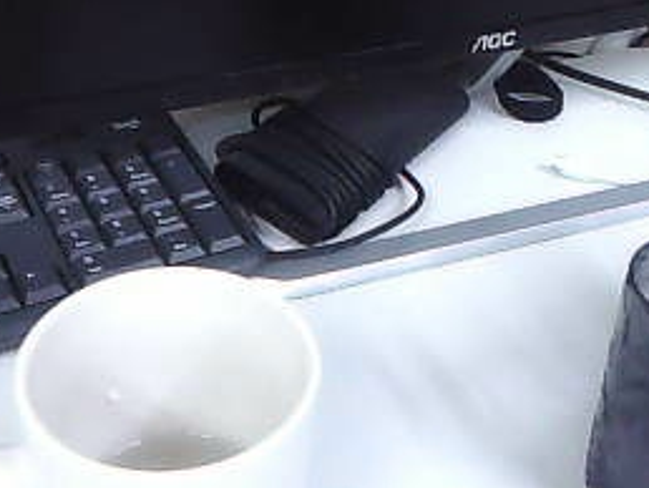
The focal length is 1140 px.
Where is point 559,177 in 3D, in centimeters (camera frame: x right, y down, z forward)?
(12.8, -3.6, 61.3)

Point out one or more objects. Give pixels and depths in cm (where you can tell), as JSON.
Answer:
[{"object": "white cup", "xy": [174, 449], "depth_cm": 39.6}, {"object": "coiled black cable", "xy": [310, 159]}]

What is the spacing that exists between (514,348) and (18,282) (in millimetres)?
218

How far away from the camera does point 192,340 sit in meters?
0.373

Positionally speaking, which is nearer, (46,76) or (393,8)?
(46,76)

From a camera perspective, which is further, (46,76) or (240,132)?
(240,132)

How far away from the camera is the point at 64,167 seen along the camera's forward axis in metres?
0.559

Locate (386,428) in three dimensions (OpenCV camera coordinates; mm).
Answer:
(26, 76, 475)

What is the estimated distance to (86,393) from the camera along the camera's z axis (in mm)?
368

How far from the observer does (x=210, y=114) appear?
63.9cm

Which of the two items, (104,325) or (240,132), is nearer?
(104,325)

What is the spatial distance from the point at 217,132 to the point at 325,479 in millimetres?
238

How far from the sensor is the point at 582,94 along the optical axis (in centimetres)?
68.1

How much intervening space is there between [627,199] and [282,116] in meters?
0.187

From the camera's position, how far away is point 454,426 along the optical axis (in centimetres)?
47.7

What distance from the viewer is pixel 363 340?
0.513 metres

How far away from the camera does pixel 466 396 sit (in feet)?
1.611

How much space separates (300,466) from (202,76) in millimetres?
213
